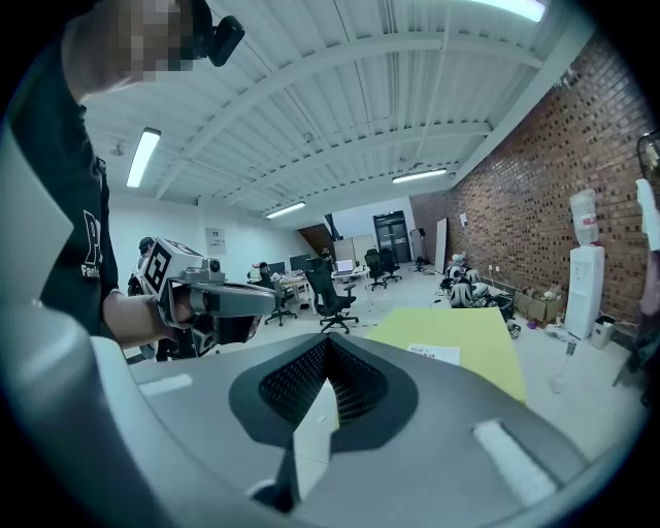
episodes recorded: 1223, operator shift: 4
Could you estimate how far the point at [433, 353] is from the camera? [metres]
0.43
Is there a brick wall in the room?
Yes, there is a brick wall on the right side.
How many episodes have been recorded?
1223 episodes have been recorded.
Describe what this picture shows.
A wide-angle view from a gripper shows a person at the left holding a similar device in a large, bright workspace with a yellow-green tabletop, office chairs and desks behind.
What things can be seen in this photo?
In view are a person in a dark top, a hand-held device with black-and-white markers, a yellow-green tabletop, office chairs, desks with monitors, a water dispenser, a brick wall and ceiling lights.
